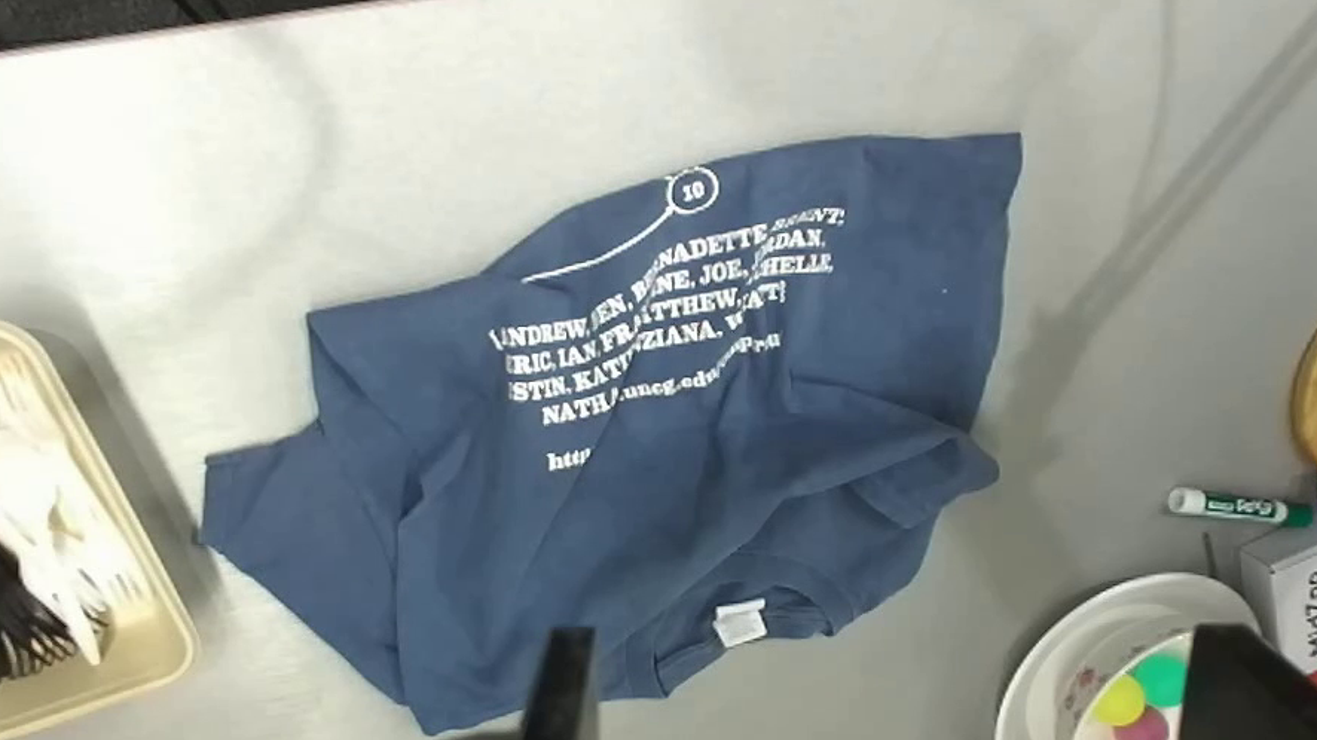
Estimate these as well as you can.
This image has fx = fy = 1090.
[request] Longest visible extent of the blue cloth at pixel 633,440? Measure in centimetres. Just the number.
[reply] 49.2
